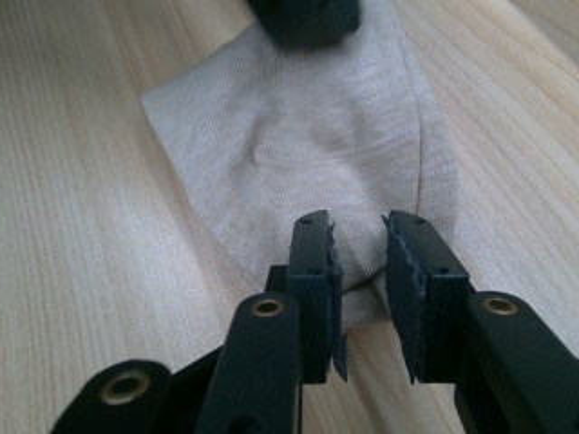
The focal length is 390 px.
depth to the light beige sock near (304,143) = 11.2 centimeters.
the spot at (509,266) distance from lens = 11.4 centimeters.
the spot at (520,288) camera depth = 11.1 centimeters.
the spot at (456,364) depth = 6.9 centimeters.
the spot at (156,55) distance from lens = 16.4 centimeters.
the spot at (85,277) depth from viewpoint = 13.0 centimeters.
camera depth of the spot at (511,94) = 13.7 centimeters.
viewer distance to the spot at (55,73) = 16.6 centimeters.
